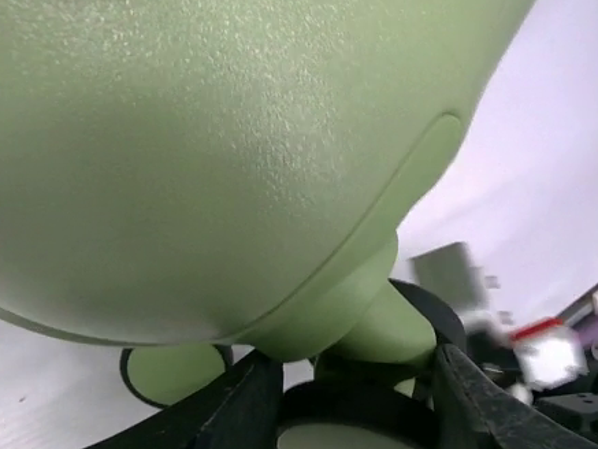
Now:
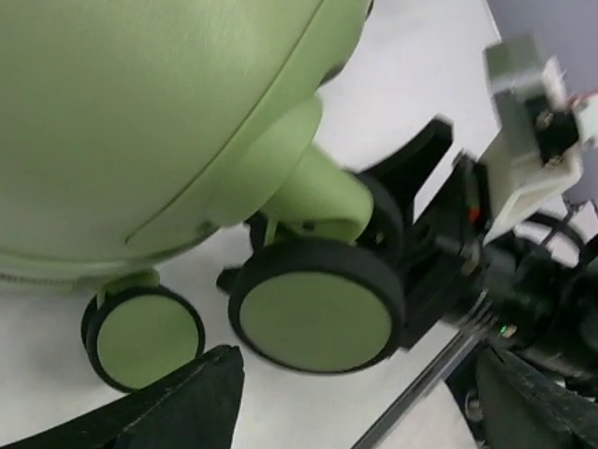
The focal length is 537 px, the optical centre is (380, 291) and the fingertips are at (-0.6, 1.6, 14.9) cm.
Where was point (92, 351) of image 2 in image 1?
[125, 376]
